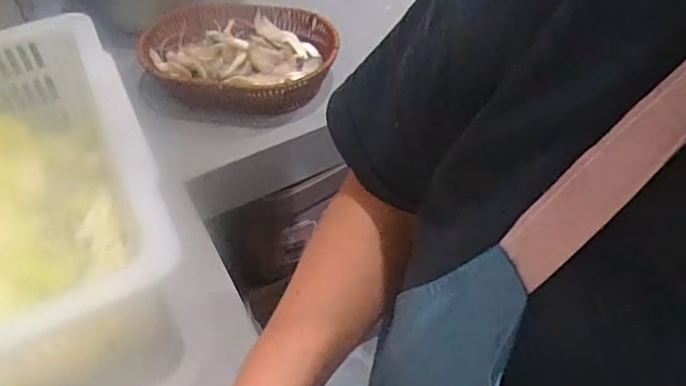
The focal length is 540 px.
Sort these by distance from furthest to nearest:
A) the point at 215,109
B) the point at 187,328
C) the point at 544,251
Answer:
the point at 215,109 → the point at 187,328 → the point at 544,251

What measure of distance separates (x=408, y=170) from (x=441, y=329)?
137 millimetres

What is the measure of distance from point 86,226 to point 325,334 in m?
0.32

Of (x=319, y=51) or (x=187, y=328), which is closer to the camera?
(x=187, y=328)

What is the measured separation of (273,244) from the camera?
767 millimetres

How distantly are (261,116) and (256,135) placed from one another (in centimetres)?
2.8

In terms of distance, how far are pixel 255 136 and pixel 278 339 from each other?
0.34 meters

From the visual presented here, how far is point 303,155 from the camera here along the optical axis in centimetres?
65.6

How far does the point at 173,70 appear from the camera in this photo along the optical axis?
0.64 m

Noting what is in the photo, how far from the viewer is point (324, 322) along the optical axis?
334 millimetres

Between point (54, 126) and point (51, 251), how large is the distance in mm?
146

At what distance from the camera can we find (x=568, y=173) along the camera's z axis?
0.19 metres

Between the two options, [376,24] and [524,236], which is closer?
[524,236]

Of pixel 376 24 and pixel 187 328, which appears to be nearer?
pixel 187 328

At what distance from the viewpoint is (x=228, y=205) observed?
64.4 cm

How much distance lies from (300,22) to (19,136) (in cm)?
35.4

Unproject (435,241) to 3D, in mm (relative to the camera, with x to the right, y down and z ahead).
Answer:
(58, 31, 349)

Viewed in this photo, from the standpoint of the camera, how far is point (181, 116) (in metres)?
0.64

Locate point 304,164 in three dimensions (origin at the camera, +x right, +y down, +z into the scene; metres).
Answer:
(-0.048, -0.034, 0.666)

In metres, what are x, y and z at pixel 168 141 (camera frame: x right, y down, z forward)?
(-0.198, -0.059, 0.610)

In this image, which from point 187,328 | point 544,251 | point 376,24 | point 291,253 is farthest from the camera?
point 376,24

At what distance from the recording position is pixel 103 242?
513mm

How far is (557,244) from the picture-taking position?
190 millimetres
